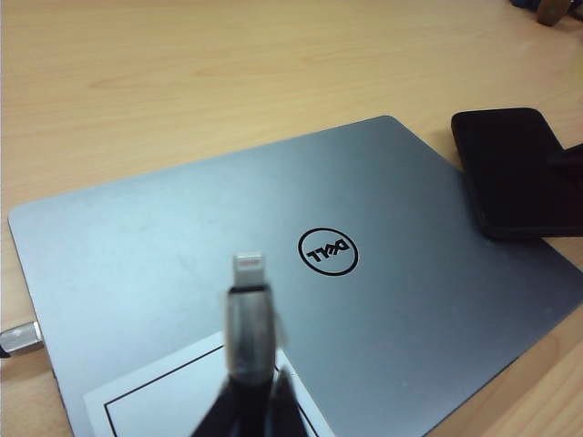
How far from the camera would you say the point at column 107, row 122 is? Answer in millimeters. 357
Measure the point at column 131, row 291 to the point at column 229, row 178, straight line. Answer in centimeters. 11.0
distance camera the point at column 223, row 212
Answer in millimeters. 277
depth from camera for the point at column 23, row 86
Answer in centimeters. 37.1
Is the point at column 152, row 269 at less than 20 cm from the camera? No
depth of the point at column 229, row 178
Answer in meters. 0.301
